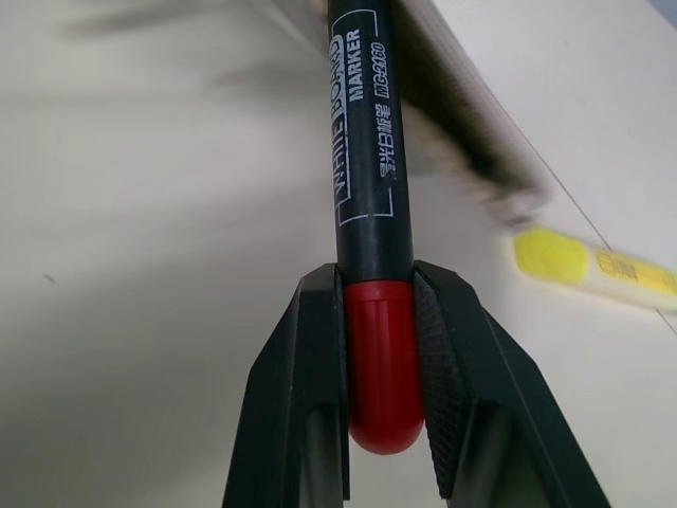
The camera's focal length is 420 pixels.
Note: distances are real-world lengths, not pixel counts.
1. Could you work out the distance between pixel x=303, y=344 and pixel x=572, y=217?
about 28 cm
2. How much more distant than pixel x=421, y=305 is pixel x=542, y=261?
about 16 cm
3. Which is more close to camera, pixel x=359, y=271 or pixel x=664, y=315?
pixel x=359, y=271
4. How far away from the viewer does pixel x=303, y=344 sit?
about 7 cm
